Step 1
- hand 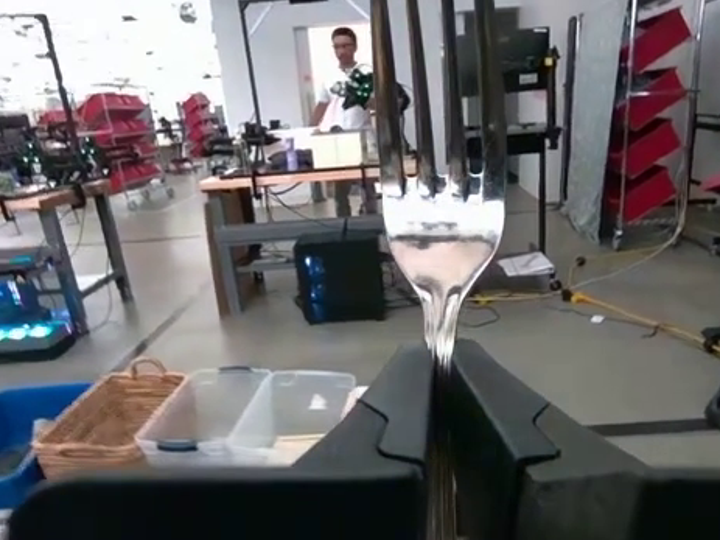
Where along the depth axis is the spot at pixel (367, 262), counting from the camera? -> Approx. 2.8 m
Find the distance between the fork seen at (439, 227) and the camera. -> Approx. 0.1 m
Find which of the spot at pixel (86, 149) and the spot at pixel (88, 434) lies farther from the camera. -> The spot at pixel (86, 149)
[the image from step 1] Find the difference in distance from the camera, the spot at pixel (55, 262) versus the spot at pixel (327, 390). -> Approx. 1.1 m
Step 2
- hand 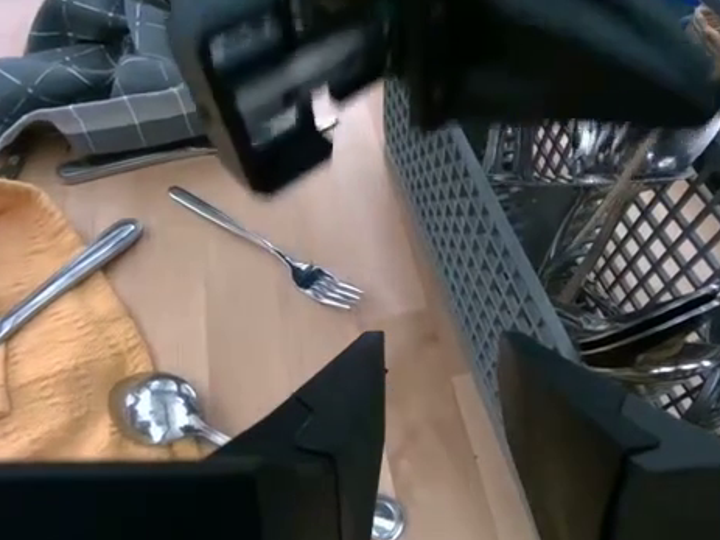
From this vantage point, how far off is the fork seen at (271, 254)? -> Approx. 0.4 m
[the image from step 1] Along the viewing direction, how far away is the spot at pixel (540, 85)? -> Approx. 2.6 m
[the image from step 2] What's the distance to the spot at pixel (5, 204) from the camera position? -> Approx. 0.3 m
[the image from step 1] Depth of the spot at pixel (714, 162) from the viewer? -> Approx. 3.7 m
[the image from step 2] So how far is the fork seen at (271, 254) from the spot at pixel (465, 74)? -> Approx. 0.2 m
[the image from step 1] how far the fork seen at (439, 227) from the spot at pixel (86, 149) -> Approx. 3.9 m
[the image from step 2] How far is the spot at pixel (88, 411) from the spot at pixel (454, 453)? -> Approx. 0.2 m
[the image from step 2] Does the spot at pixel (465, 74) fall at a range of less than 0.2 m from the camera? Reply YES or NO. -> YES
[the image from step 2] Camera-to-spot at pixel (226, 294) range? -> Approx. 0.3 m
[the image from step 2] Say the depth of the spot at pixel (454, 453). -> Approx. 0.3 m
